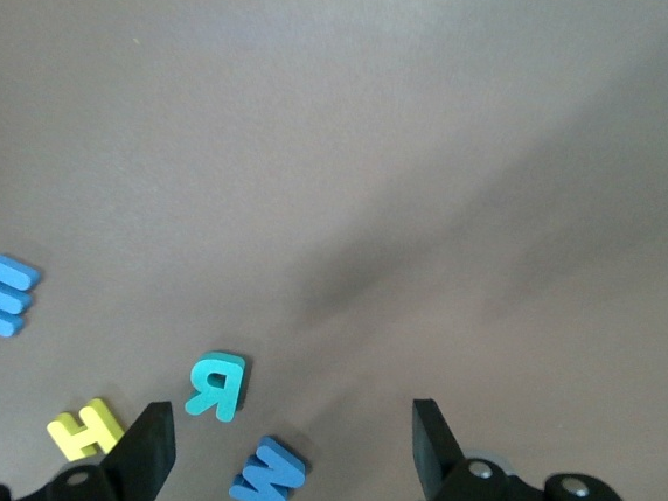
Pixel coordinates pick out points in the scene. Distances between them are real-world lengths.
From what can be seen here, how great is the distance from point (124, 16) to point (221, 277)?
122mm

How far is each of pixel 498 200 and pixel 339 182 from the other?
74 millimetres

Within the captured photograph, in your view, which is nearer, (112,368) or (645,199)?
(645,199)

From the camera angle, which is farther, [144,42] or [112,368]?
[112,368]

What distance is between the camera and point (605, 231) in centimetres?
21.4

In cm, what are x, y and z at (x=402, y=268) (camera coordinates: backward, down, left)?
(-21.9, 0.8, -3.3)

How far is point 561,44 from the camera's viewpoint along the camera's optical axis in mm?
193

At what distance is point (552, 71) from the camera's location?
196 mm

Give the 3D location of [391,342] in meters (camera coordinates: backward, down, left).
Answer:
(-0.229, 0.046, -0.029)

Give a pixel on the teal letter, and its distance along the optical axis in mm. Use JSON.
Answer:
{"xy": [216, 384], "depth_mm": 228}

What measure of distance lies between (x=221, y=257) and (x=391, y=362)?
10.1cm

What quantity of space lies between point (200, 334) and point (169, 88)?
119 millimetres

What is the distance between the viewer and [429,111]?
0.655ft

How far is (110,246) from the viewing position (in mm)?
215

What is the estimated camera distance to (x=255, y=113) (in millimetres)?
200

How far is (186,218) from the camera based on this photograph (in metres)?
0.212

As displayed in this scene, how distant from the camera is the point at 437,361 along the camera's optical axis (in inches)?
9.12
